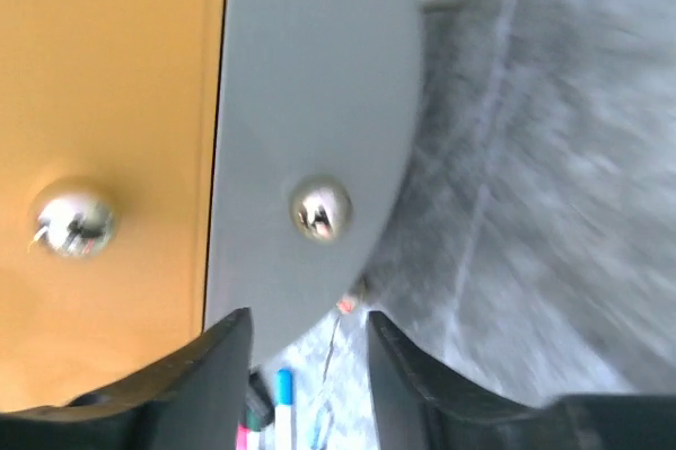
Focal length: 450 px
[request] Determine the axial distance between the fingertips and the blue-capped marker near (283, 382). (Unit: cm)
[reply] 7.8cm
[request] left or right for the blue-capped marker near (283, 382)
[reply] left
